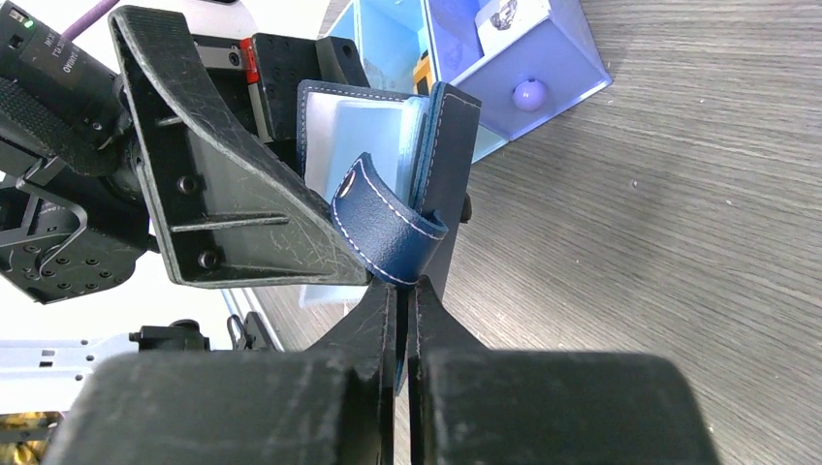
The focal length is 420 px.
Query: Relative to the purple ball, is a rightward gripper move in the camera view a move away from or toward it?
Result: toward
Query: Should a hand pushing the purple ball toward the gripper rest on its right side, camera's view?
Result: yes
